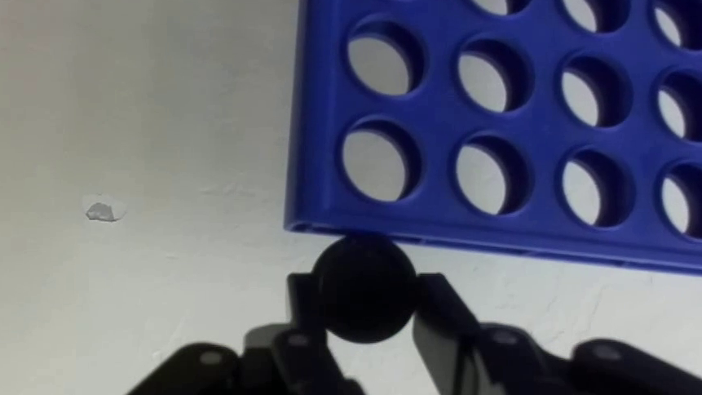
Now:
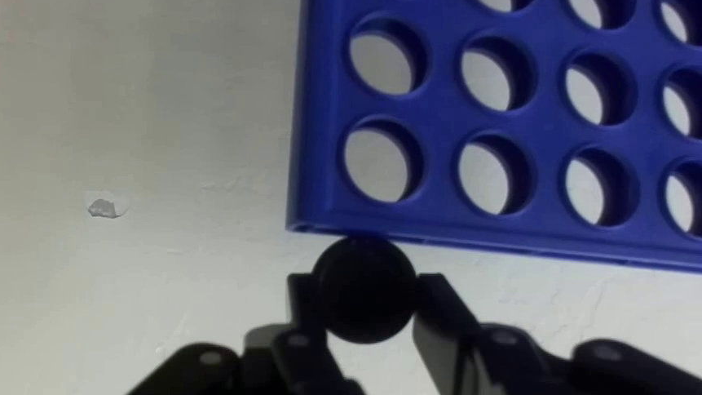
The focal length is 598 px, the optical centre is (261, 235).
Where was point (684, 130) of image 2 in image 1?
[679, 133]
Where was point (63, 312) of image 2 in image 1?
[60, 315]
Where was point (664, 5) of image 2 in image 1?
[658, 10]
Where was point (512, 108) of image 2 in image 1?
[509, 110]
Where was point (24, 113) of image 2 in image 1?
[22, 117]
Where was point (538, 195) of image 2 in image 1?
[535, 195]
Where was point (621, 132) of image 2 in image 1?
[617, 134]
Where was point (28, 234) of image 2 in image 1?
[26, 237]
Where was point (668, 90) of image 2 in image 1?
[662, 93]
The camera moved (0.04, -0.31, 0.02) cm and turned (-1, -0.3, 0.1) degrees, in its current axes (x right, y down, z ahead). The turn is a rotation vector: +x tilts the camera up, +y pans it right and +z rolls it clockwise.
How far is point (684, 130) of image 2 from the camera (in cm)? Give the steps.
In image 1: (679, 133)
Lens distortion: small
Corrected for the turn = (679, 133) rotated by (1, 0.3, -0.1) degrees = (685, 121)
Parallax in y = 121 - 130 = -9 px, too small to triangulate
Depth ≈ 19.2 cm
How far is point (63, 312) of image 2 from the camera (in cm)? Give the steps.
In image 1: (60, 315)
Lens distortion: small
Corrected for the turn = (60, 315) rotated by (1, 0.3, -0.1) degrees = (64, 305)
Parallax in y = 305 - 312 = -7 px, too small to triangulate
Depth ≈ 26.0 cm
